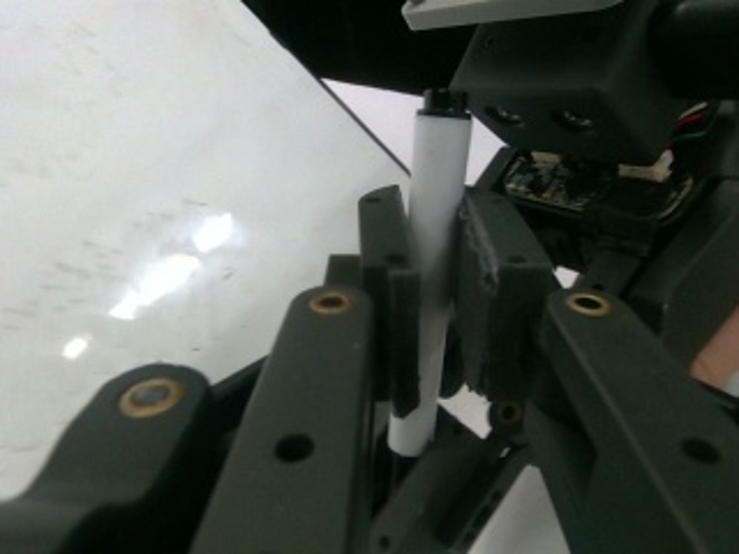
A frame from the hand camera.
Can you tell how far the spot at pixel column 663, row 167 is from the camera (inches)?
4.5 in

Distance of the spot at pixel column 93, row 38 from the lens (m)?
0.231 m

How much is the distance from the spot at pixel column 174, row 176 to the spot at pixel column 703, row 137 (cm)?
20.0 cm

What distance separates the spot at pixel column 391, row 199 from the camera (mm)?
104 mm

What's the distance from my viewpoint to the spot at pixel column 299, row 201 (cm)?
25.2 cm

